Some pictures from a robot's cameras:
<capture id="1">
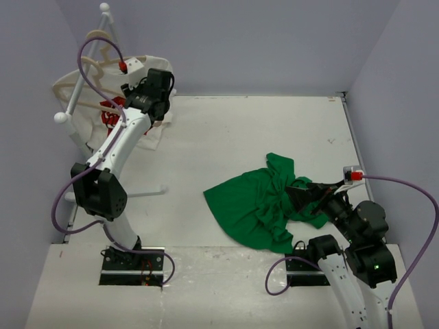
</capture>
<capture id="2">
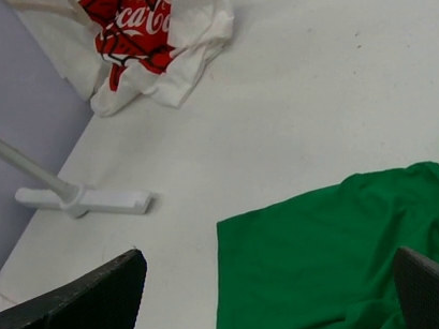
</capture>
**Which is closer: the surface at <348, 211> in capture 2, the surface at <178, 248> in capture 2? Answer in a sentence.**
Of the two, the surface at <348, 211> in capture 2 and the surface at <178, 248> in capture 2, the one nearest the camera is the surface at <348, 211> in capture 2.

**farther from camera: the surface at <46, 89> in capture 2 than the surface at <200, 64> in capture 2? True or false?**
True.

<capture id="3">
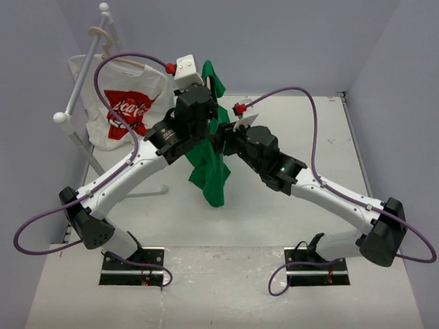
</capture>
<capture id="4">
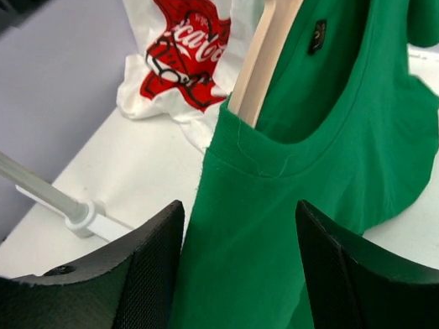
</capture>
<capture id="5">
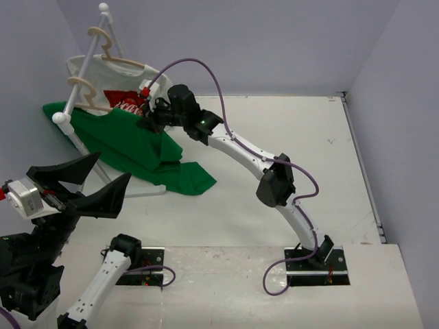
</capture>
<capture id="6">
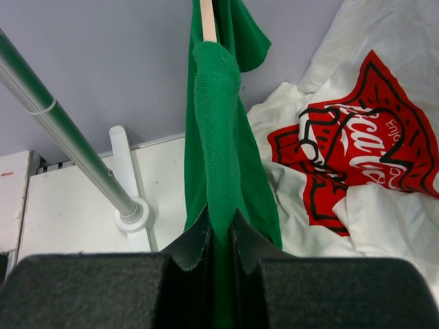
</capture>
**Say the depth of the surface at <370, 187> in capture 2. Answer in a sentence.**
Along the camera's viewing axis, the surface at <370, 187> in capture 2 is 0.432 metres out.

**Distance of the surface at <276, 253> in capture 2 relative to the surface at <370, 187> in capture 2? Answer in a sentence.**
Measured point to point, the surface at <370, 187> in capture 2 and the surface at <276, 253> in capture 2 are 0.128 metres apart.

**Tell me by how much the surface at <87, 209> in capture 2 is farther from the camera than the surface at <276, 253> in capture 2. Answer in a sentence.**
The depth of the surface at <87, 209> in capture 2 exceeds that of the surface at <276, 253> in capture 2 by 0.264 metres.

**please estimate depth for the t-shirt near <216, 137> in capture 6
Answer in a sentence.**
The scene depth at the t-shirt near <216, 137> in capture 6 is 0.116 metres.

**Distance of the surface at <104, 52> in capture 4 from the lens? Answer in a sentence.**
In camera coordinates, the surface at <104, 52> in capture 4 has a depth of 0.702 metres.

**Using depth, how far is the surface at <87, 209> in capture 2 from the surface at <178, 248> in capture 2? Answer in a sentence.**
The real-world distance between the surface at <87, 209> in capture 2 and the surface at <178, 248> in capture 2 is approximately 0.236 metres.

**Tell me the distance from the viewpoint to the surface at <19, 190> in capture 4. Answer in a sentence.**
The distance between the lens and the surface at <19, 190> in capture 4 is 0.641 metres.

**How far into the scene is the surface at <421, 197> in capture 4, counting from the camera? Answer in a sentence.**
The distance from the camera to the surface at <421, 197> in capture 4 is 0.405 metres.

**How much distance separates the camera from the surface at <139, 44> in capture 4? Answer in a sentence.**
By my estimate, the surface at <139, 44> in capture 4 is 0.737 metres from the camera.

